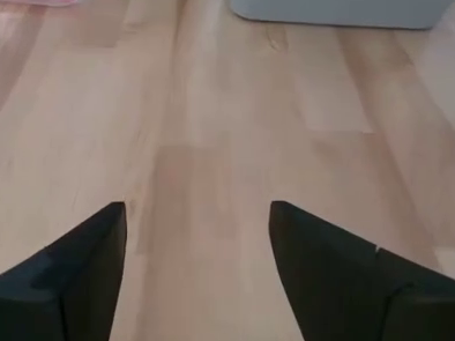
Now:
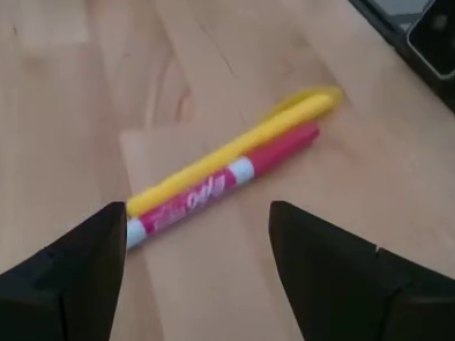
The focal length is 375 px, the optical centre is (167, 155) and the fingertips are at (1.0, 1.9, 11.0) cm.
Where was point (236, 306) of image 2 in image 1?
out of view
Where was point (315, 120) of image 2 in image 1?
out of view
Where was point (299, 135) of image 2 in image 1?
out of view
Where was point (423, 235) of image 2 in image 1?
out of view
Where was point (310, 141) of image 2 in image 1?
out of view
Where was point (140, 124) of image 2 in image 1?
out of view
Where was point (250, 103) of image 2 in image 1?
out of view
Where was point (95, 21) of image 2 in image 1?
[374, 112]
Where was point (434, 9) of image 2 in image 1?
out of view
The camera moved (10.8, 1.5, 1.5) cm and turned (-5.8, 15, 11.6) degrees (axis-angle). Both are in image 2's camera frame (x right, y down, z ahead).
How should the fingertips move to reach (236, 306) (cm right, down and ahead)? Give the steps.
In image 1: out of view, so can't triangulate
Estimated depth ≈ 14.7 cm
Right of the camera = (x − centre x) × depth / focal length = (236 − 167) × 14.7 / 375 = 2.7 cm
Down from the camera = (y − centre y) × depth / focal length = (306 − 155) × 14.7 / 375 = 5.9 cm
Offset = (right, down, depth) − fingertips = (2.7, 5.9, 14.7) − (1.0, 1.9, 11.0) = (1.7, 4.0, 3.7) cm
If I closed now, would that point be between the fingertips? no
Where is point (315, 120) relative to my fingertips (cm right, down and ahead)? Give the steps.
In image 1: out of view, so can't triangulate
Estimated depth ≈ 20.9 cm
Right of the camera = (x − centre x) × depth / focal length = (315 − 167) × 20.9 / 375 = 8.2 cm
Down from the camera = (y − centre y) × depth / focal length = (120 − 155) × 20.9 / 375 = -2.0 cm
Offset = (right, down, depth) − fingertips = (8.2, -2.0, 20.9) − (1.0, 1.9, 11.0) = (7.2, -3.9, 9.9) cm
If I closed now, would that point be between the fingertips? no
